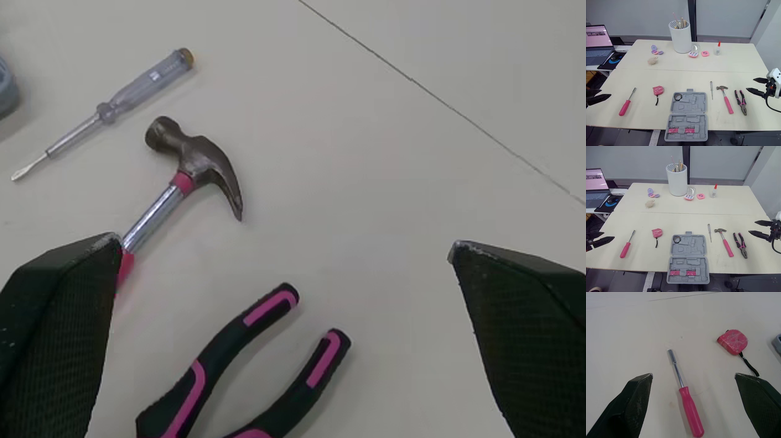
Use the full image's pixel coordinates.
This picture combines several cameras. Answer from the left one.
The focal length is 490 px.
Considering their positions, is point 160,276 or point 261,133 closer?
point 160,276

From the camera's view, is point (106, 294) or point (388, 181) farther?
point (388, 181)

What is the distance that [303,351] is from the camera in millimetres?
238

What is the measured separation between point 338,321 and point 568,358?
0.179 meters

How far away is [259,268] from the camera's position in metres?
0.254

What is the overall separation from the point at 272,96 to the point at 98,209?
128 mm

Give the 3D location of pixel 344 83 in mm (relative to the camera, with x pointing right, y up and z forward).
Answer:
(33, 89, 320)

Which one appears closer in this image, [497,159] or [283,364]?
[283,364]

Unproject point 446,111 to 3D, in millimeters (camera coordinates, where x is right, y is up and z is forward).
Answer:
(98, 69, 319)

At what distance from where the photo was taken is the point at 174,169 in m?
0.276

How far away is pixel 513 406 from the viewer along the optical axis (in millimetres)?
85

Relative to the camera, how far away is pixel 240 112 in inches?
11.76

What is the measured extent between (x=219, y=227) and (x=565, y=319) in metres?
0.206

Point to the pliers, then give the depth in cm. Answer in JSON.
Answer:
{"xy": [286, 415], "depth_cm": 21.1}

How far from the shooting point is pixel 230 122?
0.966ft

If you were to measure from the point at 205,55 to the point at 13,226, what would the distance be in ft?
0.529

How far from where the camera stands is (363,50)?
33.7cm

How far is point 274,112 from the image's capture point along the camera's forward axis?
30.2 centimetres
